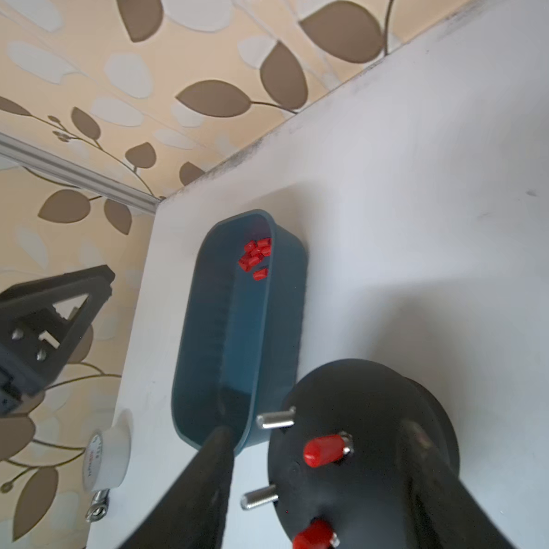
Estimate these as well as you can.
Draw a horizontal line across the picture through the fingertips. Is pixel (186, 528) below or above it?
In the picture, pixel (186, 528) is below the fingertips.

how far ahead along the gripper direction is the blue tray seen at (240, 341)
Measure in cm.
Around 28 centimeters to go.

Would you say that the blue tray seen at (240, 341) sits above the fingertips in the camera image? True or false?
True.

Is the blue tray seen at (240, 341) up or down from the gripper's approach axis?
Go down.

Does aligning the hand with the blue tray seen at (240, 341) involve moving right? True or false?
False.

